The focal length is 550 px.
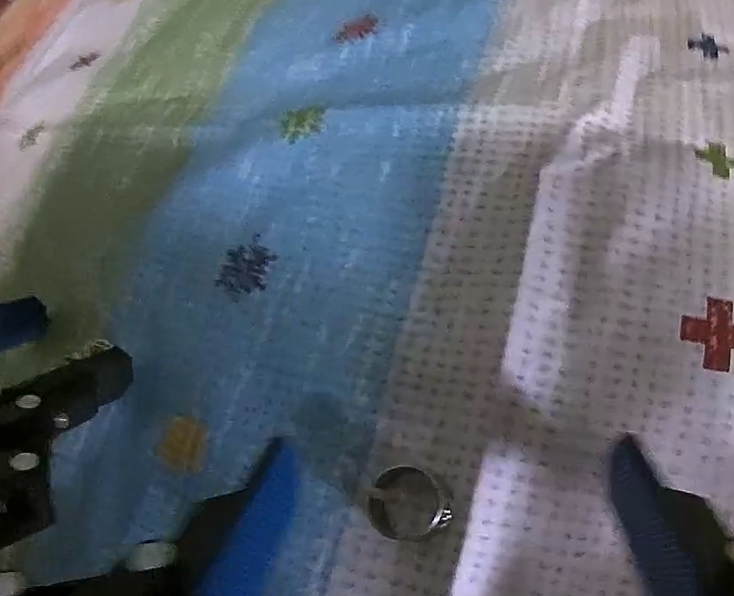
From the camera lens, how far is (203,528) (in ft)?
0.287

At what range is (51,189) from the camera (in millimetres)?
230

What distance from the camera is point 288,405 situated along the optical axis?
14.7cm

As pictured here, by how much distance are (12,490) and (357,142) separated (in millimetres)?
145

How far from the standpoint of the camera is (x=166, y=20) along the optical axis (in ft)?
0.873

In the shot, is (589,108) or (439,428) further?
(589,108)

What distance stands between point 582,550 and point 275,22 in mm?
242

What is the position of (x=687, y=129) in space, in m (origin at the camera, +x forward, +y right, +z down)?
(0.143, 0.098, -0.054)

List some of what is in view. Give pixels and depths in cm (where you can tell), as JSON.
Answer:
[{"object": "plain silver ring", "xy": [408, 503]}, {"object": "cloth", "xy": [729, 88], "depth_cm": 14.6}]

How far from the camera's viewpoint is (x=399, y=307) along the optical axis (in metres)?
0.149

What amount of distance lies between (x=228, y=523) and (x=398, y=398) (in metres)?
0.061

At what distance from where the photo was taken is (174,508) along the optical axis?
0.146 m

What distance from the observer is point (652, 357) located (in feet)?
0.396

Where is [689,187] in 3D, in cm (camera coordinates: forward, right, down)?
(13.5, 9.1, -3.3)

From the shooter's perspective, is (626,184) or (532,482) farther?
(626,184)

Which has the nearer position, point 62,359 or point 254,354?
point 254,354

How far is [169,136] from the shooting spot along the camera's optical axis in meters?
0.217

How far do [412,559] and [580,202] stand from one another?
10.5cm
